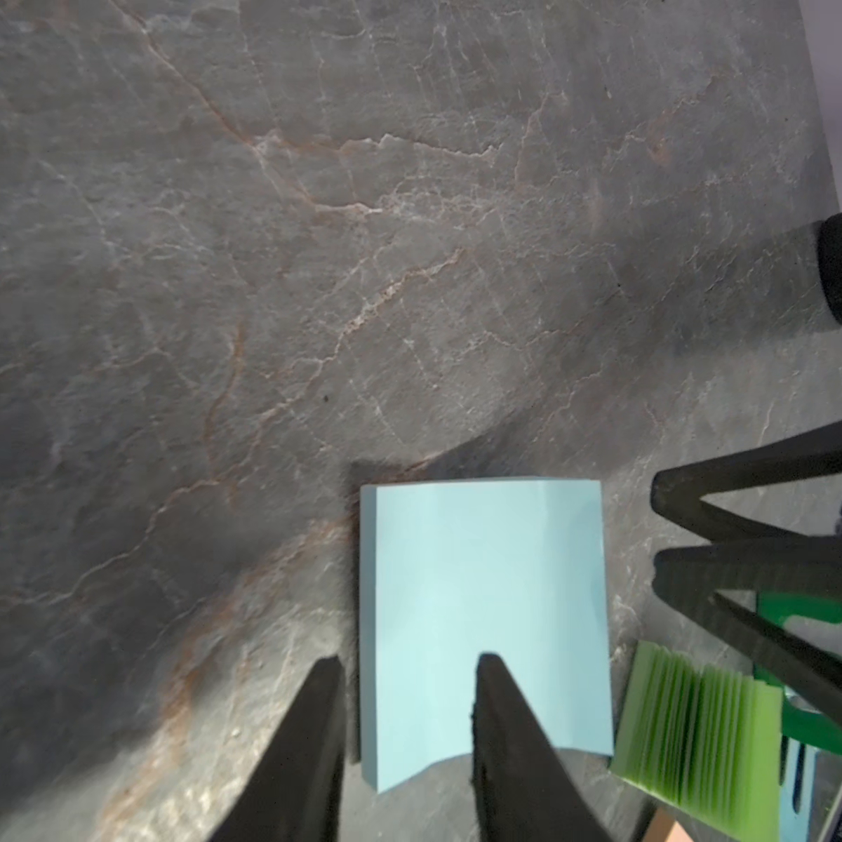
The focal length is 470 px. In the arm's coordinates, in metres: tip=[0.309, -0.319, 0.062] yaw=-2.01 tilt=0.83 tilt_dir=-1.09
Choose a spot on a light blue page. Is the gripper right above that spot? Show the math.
Light blue page: at (479, 553)
Spot straight below the gripper: (314, 632)
Offset right in the picture ≈ 0.051 m
Offset up in the picture ≈ 0.018 m
Picture right, in the arm's axes = (cos(yaw), sin(yaw)) = (cos(-2.01), sin(-2.01)) = (-0.425, -0.905)
Picture up, in the arm's axes = (-sin(yaw), cos(yaw)) = (0.905, -0.425)
Move = offset right * picture right + offset up * picture up = 0.051 * (-0.425, -0.905) + 0.018 * (0.905, -0.425) = (-0.005, -0.054) m
Target = tip + move = (0.309, -0.319) + (-0.005, -0.054) = (0.304, -0.373) m
Distance to move = sqrt((-0.005)^2 + (-0.054)^2) = 0.054 m
Lined up (within 0.02 m)? 0.054 >= 0.02, so no
